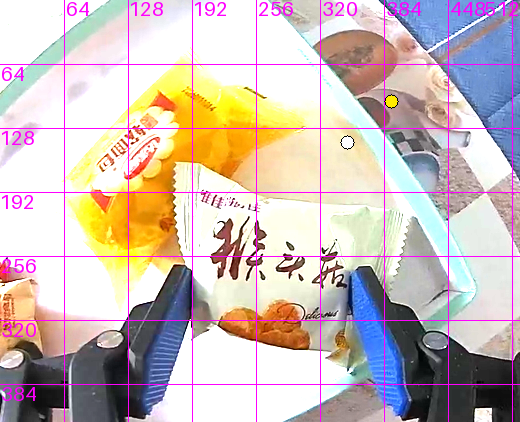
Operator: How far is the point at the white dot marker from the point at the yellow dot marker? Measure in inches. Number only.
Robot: 1.3
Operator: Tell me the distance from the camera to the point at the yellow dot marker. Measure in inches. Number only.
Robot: 6.1
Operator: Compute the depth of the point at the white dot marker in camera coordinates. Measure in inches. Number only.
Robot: 6.0
